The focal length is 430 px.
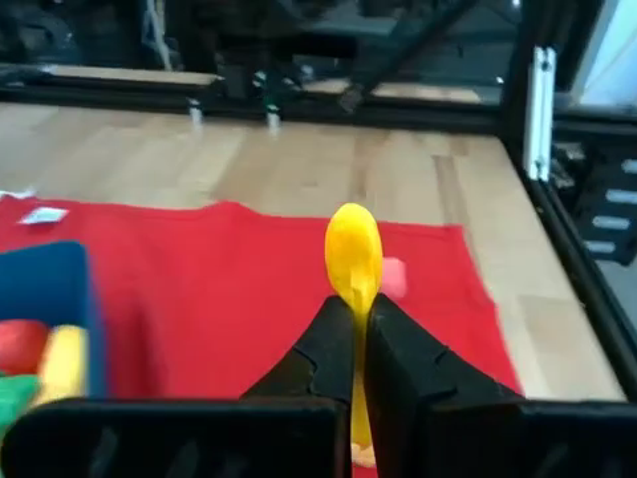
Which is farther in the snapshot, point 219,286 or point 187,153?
point 187,153

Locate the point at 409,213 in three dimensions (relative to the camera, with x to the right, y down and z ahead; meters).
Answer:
(0.089, -0.025, 0.423)

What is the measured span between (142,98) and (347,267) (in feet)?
1.993

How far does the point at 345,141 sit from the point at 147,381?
0.383 metres

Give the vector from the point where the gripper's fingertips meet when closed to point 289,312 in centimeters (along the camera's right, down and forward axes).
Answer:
(-3.1, 3.4, 20.6)

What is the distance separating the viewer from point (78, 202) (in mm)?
424

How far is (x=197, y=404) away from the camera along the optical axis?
0.036 meters

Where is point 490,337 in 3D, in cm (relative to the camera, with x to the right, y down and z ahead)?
(12.0, 6.9, 29.8)

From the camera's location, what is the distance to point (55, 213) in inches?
15.84

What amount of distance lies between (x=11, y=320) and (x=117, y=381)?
0.071 meters

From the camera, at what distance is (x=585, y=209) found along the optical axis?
1.953 ft

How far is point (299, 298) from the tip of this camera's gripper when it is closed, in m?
0.222

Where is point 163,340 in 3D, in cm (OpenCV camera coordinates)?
(-10.5, 6.9, 29.0)

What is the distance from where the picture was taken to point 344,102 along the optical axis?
0.569 meters

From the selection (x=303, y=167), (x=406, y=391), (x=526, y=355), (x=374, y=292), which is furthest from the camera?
(x=303, y=167)

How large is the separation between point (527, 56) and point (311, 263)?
375 millimetres

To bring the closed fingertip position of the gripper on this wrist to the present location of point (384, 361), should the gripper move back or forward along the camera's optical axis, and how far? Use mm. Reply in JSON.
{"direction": "back", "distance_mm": 32}

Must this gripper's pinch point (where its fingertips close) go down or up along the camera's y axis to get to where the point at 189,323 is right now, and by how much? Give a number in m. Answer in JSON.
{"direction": "down", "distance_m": 0.039}

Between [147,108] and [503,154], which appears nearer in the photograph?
[503,154]

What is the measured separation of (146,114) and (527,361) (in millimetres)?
562

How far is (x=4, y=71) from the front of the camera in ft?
2.219

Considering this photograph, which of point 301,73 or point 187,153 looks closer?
point 187,153

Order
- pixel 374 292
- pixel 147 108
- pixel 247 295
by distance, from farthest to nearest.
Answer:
1. pixel 147 108
2. pixel 247 295
3. pixel 374 292

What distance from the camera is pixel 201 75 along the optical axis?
0.705 m

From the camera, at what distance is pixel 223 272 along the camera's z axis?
0.347 meters

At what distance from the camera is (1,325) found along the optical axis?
0.244m

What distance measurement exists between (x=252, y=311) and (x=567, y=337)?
22.7cm
